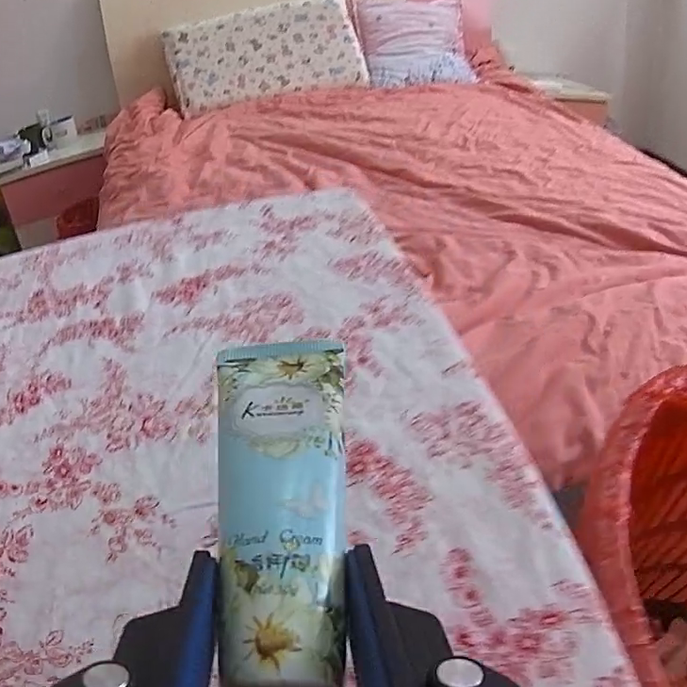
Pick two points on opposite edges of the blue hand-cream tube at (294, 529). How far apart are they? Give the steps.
True size ~ 2.6 cm
Endpoints: (217, 530), (346, 529)
Size in the image = sqrt((346 - 217)**2 + (530 - 529)**2) = 129 px
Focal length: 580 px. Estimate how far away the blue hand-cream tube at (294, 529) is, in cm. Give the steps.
Depth = focal length * true size / size in the image = 580 * 2.6 / 129 = 11.7 cm
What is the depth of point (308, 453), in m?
0.12
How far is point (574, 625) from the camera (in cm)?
16.9
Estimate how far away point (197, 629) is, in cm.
9.5
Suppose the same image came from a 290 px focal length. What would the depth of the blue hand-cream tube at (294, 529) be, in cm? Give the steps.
Depth = focal length * true size / size in the image = 290 * 2.6 / 129 = 5.8 cm
